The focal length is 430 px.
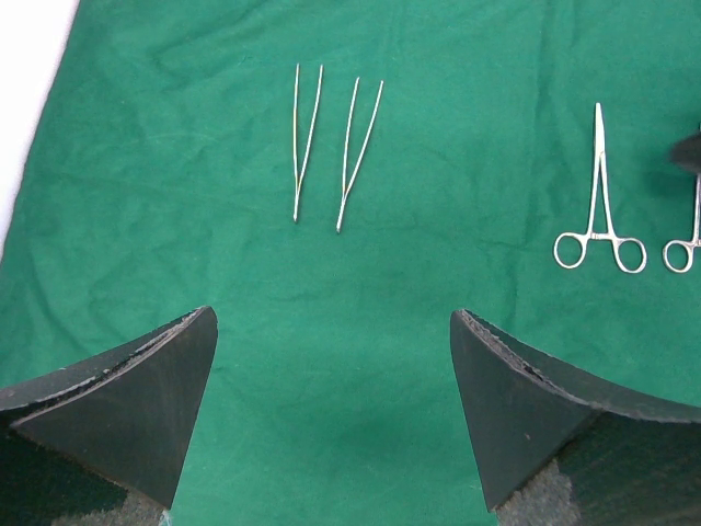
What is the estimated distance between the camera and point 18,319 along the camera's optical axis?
1.139 feet

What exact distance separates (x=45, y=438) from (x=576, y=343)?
34.0 centimetres

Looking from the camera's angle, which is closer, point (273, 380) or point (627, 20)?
point (273, 380)

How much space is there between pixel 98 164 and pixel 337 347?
10.08 inches

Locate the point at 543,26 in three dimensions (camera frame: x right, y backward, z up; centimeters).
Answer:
(16.8, -36.5, 20.7)

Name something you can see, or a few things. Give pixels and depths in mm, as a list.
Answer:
- forceps (596, 198): 340 mm
- tweezers (308, 140): 358 mm

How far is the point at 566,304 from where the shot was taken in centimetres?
32.8

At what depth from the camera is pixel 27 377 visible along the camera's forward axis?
1.113 ft

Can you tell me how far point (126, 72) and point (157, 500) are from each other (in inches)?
15.15

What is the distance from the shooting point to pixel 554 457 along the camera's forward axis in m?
0.07

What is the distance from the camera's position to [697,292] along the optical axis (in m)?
0.33

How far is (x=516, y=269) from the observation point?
13.16 inches

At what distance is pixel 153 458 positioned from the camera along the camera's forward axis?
0.10 metres

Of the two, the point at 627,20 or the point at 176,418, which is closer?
the point at 176,418

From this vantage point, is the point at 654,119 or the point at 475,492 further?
the point at 654,119

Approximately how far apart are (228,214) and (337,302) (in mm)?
116

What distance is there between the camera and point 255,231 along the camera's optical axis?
1.143ft

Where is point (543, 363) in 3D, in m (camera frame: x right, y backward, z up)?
(0.043, -0.094, -0.021)
